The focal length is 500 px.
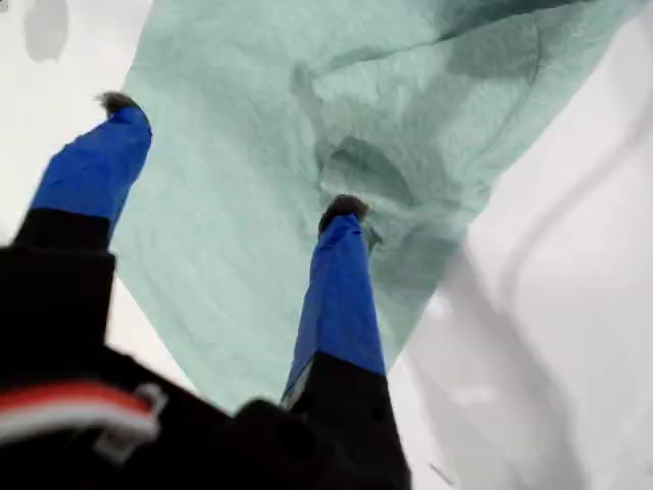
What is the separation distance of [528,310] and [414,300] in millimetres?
53

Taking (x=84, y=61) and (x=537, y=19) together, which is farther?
(x=84, y=61)

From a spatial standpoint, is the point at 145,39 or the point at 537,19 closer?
the point at 537,19

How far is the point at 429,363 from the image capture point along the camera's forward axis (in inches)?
10.46

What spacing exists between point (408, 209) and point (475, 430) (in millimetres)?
124

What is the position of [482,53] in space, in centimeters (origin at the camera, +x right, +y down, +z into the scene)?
(6.5, -7.9, 20.7)

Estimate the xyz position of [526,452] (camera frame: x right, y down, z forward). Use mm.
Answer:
(103, 105, 255)

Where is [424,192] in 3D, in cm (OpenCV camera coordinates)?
(4.7, -2.5, 23.3)

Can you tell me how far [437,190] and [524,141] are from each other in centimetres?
4.2

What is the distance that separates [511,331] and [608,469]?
0.080 m

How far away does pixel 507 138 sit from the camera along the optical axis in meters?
0.214

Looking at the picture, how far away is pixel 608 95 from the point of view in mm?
199

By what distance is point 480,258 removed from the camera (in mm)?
238

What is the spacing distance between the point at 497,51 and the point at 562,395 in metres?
0.160

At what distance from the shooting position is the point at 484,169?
0.729 ft

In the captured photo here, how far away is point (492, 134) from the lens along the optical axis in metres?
0.215

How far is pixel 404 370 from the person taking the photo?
273mm

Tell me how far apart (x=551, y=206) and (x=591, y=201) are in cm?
1.5

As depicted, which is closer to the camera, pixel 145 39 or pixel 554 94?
pixel 554 94

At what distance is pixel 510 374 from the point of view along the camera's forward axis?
0.813ft

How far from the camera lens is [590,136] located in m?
0.206
